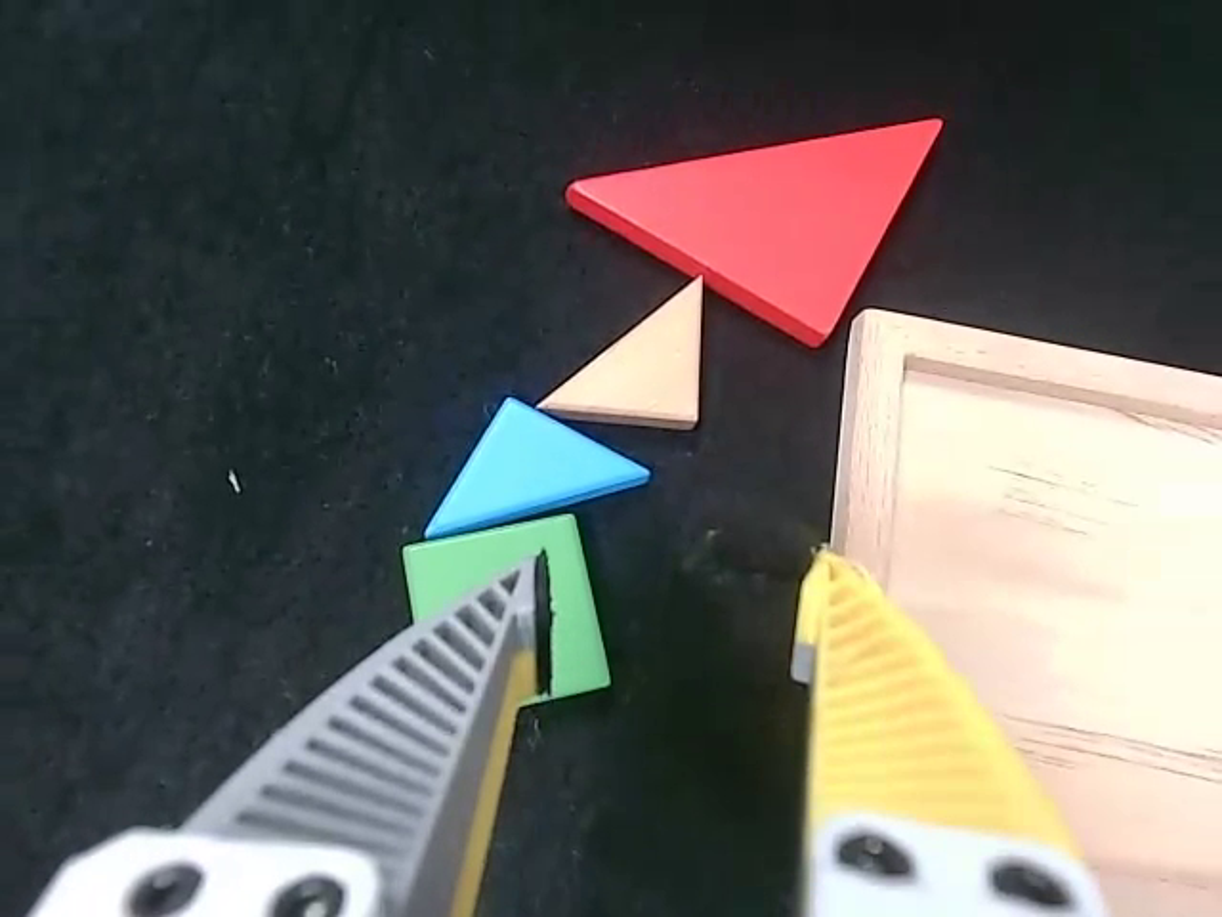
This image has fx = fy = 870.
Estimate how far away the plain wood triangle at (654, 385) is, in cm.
19.0
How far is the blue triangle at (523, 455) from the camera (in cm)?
17.8
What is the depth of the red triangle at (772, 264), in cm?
21.5
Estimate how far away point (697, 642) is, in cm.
18.0
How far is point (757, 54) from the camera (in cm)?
21.7
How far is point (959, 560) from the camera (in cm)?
18.8
